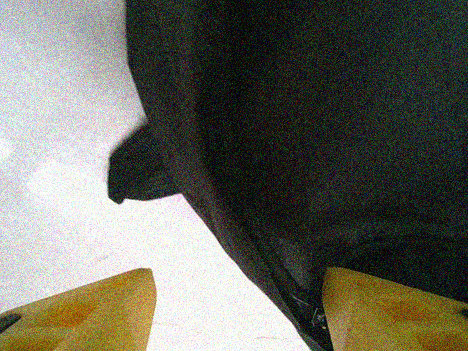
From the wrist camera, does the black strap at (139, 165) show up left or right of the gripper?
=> The answer is left.
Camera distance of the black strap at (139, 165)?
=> 179 millimeters or so.
